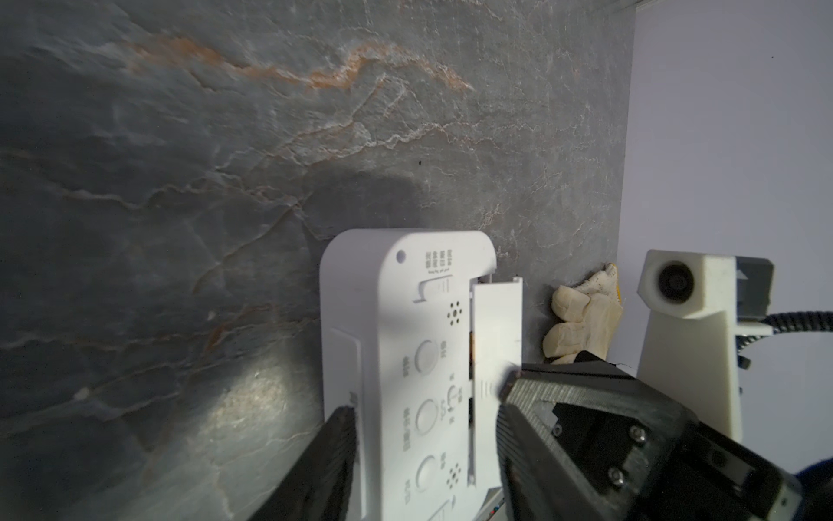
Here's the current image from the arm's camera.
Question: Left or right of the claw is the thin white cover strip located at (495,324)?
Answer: right

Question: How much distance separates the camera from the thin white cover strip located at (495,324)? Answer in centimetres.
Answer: approx. 13.2 cm

